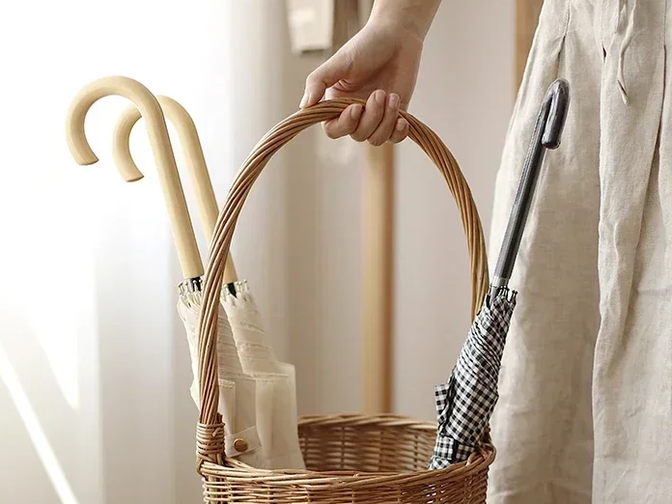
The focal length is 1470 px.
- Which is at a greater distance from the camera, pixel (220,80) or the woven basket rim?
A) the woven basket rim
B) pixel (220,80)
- B
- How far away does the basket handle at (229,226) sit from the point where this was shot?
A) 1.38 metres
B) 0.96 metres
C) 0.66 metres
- A
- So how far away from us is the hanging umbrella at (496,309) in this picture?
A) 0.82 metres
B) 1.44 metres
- B
